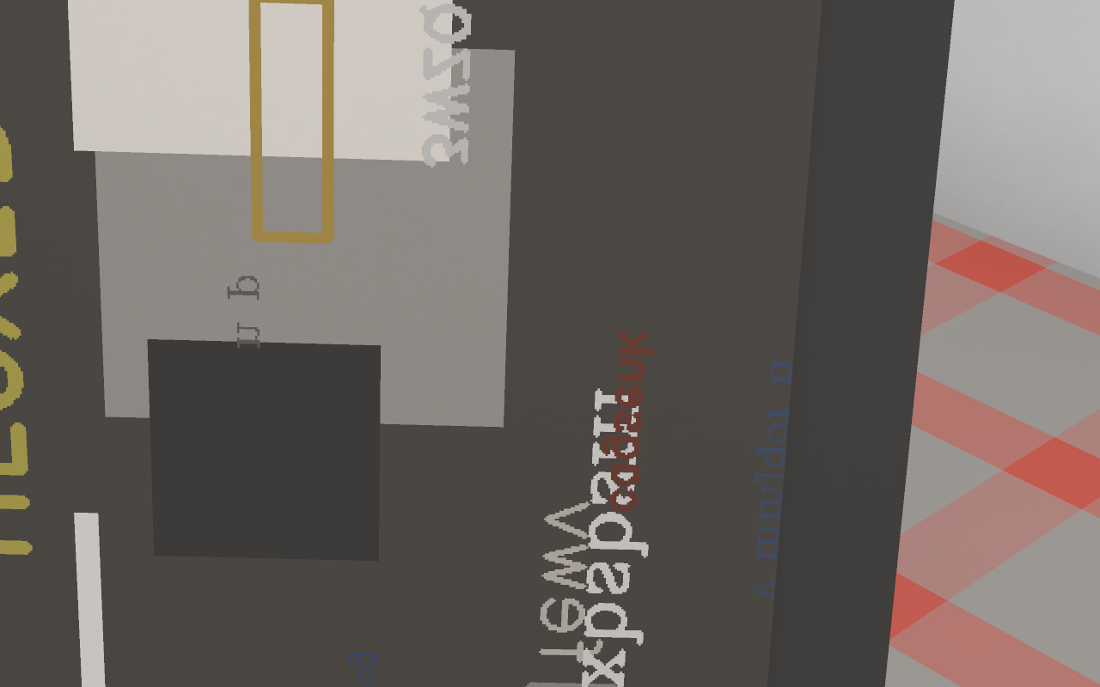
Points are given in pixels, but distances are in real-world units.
### Distance of the point at (797, 455) relative to the point at (693, 335)?
1.2 cm

### Please compute the straight-line distance between the point at (759, 636) and the point at (756, 379).
2.1 cm

### How far into the scene is the point at (693, 335), counting from the camera?
1) 32.6 cm
2) 151.3 cm
3) 15.2 cm
4) 70.3 cm
3

### Checking: how far is the point at (759, 636) from my camera right now?
1) 16.0 cm
2) 8.7 cm
1

### Find the distance between the point at (29, 297) and the point at (502, 586).
1) 1.8 cm
2) 4.0 cm
3) 2.7 cm
2

### Estimate the distance between the camera and the point at (756, 379).
1) 15.3 cm
2) 9.1 cm
1

